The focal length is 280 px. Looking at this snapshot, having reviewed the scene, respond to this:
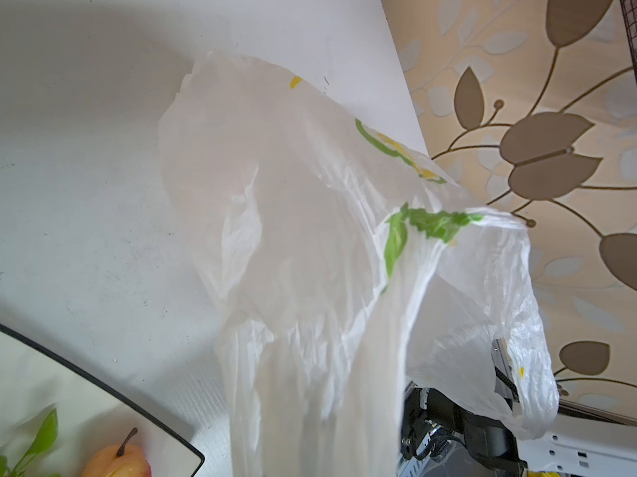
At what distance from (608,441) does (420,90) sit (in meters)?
0.636

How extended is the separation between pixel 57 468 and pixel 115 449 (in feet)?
0.146

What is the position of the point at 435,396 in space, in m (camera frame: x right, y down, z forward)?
(0.202, 0.256, 0.489)

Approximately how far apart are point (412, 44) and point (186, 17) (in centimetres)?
49.2

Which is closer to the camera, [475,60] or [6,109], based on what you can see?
[6,109]

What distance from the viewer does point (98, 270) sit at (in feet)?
0.853

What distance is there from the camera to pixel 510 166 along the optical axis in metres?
0.576

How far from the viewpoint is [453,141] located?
63.9cm

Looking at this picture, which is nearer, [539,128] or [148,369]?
[148,369]

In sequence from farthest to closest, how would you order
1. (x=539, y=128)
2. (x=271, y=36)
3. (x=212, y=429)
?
(x=539, y=128) > (x=271, y=36) > (x=212, y=429)

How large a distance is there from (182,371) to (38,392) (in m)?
0.109

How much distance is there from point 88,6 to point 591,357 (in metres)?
0.960

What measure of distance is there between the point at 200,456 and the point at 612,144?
2.330ft

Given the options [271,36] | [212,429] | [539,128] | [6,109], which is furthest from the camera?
[539,128]

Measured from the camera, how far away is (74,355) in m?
0.243

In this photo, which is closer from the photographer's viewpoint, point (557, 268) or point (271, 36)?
point (271, 36)

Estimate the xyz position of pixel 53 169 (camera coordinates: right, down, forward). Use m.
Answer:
(-0.238, -0.058, 0.249)

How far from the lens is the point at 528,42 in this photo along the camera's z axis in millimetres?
493

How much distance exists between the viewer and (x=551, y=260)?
579 mm

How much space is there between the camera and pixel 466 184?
0.652m

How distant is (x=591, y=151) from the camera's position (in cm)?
48.3

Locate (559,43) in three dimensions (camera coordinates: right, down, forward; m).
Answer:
(0.391, -0.296, 0.465)

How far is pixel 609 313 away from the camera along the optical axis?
0.542 metres
